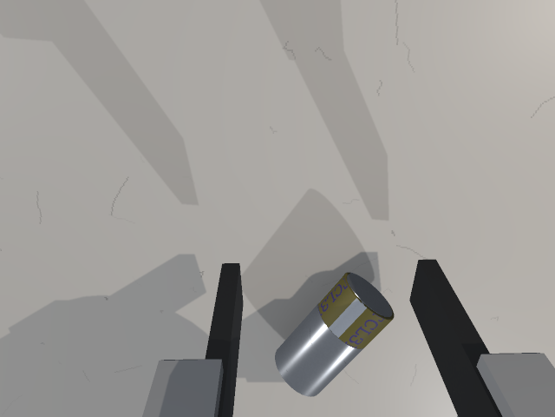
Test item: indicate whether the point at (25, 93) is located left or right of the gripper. left
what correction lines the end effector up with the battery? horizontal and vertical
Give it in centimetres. right: 0.3 centimetres, down: 2.1 centimetres
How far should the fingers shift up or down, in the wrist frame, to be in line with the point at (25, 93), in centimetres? up: 6.1 centimetres
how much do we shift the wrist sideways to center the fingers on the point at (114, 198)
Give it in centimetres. left: 8.9 centimetres
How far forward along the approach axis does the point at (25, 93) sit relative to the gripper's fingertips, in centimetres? around 4.1 centimetres
